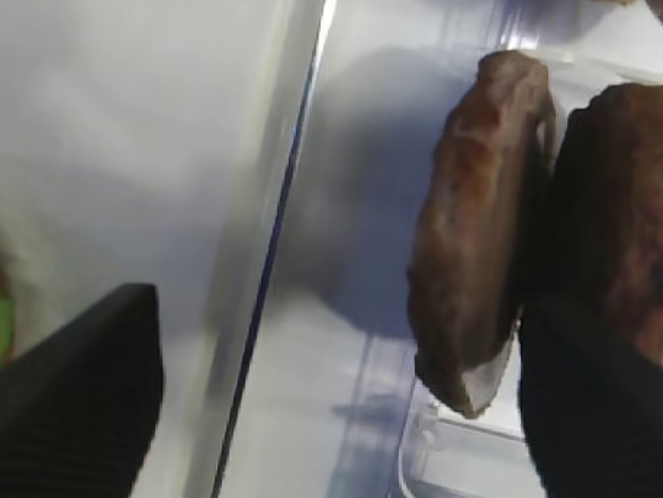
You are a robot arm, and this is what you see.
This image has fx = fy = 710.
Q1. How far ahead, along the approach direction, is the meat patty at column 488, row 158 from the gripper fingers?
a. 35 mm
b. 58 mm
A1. a

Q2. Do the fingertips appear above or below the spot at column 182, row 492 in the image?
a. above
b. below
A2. a

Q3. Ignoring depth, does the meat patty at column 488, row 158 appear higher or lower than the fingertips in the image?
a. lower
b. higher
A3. b

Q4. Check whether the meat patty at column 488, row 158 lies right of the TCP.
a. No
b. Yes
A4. b

